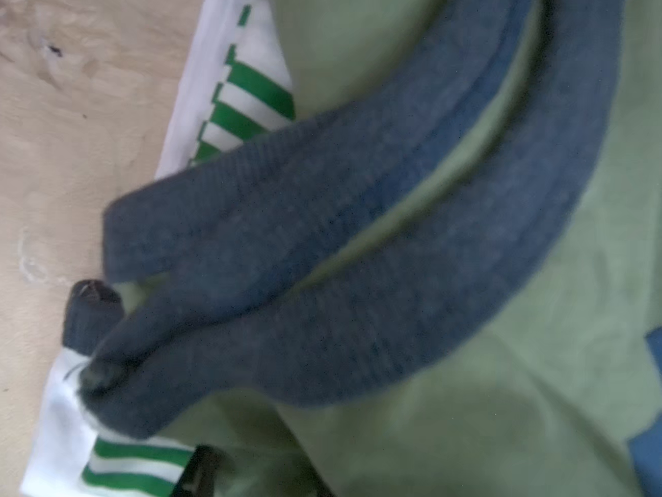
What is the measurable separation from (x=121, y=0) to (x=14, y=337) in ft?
0.359

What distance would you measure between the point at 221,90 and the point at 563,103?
0.235 ft

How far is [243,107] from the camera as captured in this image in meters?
0.081

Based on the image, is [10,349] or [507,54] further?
[10,349]

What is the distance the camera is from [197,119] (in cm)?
10.2

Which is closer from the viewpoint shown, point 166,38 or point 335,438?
point 335,438

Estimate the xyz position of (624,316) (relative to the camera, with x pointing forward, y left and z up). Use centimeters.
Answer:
(9.8, -7.0, -1.6)

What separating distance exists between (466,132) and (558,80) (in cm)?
2.1

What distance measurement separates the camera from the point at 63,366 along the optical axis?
100 millimetres

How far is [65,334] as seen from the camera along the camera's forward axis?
98 millimetres

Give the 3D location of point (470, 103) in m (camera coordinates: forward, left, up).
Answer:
(0.071, -0.025, 0.025)

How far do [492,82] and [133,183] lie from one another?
0.099m

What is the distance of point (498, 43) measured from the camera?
2.88 inches

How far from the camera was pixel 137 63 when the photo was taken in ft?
0.324

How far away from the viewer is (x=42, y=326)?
101 mm

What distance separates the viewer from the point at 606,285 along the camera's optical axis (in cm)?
9.7

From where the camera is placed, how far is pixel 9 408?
0.101 metres

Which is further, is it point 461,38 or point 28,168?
point 28,168

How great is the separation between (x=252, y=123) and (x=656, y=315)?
116mm

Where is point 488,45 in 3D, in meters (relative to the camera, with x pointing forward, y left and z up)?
(0.072, -0.028, 0.036)

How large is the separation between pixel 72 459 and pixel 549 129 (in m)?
0.160
